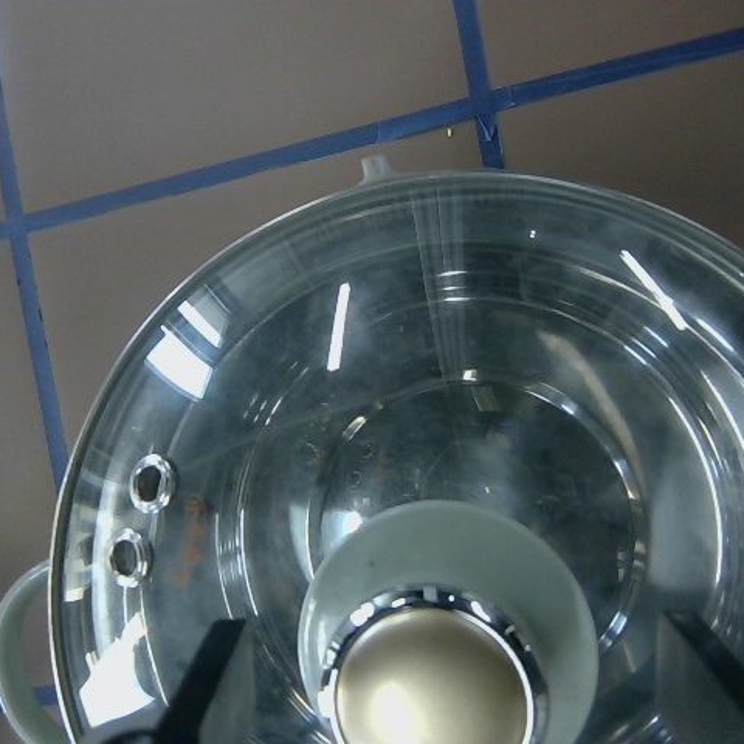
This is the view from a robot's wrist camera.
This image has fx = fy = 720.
* **distance, fingertips to the beige knob at pixel (428, 678):** 2.3 centimeters
